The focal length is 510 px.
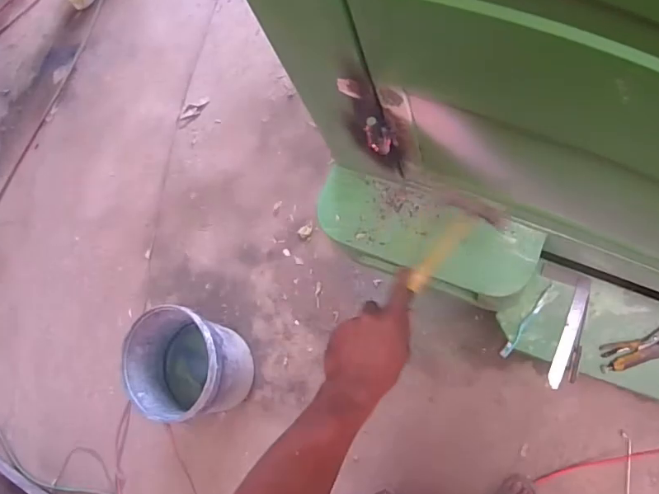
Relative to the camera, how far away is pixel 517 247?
30.43 inches

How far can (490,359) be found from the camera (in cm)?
128.6

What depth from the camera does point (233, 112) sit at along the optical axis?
181.5 cm

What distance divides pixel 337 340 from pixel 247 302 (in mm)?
1082

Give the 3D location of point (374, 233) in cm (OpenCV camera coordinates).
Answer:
(7.6, -2.3, 83.9)

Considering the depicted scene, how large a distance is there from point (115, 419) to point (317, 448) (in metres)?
1.455

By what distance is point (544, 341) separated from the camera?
3.110 ft

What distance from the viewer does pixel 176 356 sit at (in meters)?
1.459

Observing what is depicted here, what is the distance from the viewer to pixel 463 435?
126.4cm

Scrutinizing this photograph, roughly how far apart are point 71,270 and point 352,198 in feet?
4.546

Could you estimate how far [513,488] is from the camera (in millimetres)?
1194

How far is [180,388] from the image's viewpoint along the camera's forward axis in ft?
4.640

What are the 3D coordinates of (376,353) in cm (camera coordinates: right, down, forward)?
(4.8, 11.2, 52.0)

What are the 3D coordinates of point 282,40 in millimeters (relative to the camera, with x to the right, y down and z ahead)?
(-64, -238, 554)

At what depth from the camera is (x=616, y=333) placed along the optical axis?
932 mm
